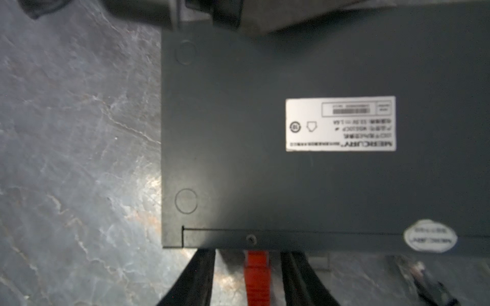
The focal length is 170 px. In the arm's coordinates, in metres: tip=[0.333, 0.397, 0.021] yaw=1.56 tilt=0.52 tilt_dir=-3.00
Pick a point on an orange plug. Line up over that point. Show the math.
Orange plug: pixel (257, 267)
Where the gripper would land: (245, 245)
Error right in the picture ≈ 0.007 m
Error up in the picture ≈ -0.006 m
Picture right, in the arm's axes = (cos(yaw), sin(yaw)) = (cos(1.56), sin(1.56)) = (0.011, 1.000)
Picture up, in the arm's axes = (-sin(yaw), cos(yaw)) = (-1.000, 0.011)
Move = error right × picture right + error up × picture up = 0.007 × (0.011, 1.000) + (-0.006) × (-1.000, 0.011) = (0.006, 0.007) m
Target = tip + move = (0.333, 0.397) + (0.006, 0.007) = (0.339, 0.404) m
Distance to move = √(0.006² + 0.007²) = 0.009 m
Lined up before the move (within 0.02 m)? 0.009 < 0.02, so yes
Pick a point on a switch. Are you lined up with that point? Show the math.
Switch: pixel (265, 158)
Where the gripper would land: (245, 245)
Error right in the picture ≈ 0.012 m
Error up in the picture ≈ 0.045 m
Picture right, in the arm's axes = (cos(yaw), sin(yaw)) = (cos(1.56), sin(1.56)) = (0.011, 1.000)
Picture up, in the arm's axes = (-sin(yaw), cos(yaw)) = (-1.000, 0.011)
Move = error right × picture right + error up × picture up = 0.012 × (0.011, 1.000) + 0.045 × (-1.000, 0.011) = (-0.045, 0.012) m
Target = tip + move = (0.333, 0.397) + (-0.045, 0.012) = (0.288, 0.409) m
Distance to move = √((-0.045)² + 0.012²) = 0.047 m
Lined up (within 0.02 m)? 0.047 ≥ 0.02, so no
